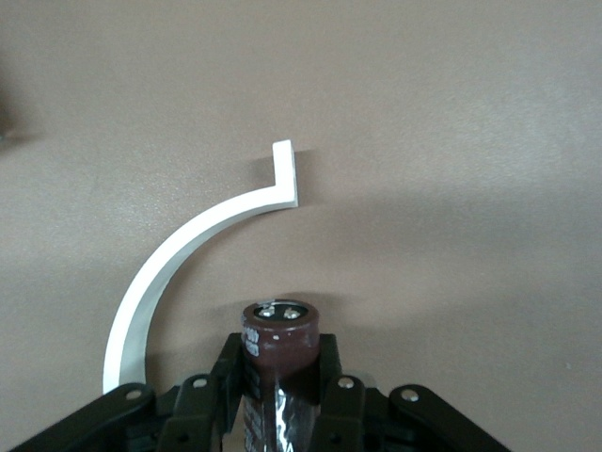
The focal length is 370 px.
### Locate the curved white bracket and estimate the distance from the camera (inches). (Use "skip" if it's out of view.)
<188, 249>, 6.0 in

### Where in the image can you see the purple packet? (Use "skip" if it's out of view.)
skip

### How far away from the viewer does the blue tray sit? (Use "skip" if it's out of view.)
skip

